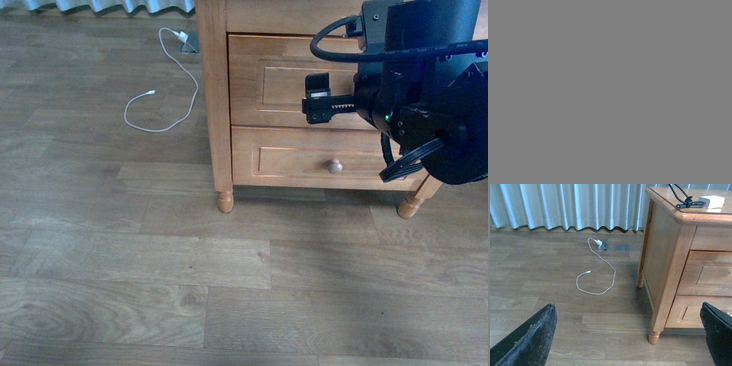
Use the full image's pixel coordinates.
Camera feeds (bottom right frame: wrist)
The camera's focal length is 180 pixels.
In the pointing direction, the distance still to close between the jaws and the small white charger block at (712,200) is 36.0 cm.
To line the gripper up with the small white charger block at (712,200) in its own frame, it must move 1.7 cm up.
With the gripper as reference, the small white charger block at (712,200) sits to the right.
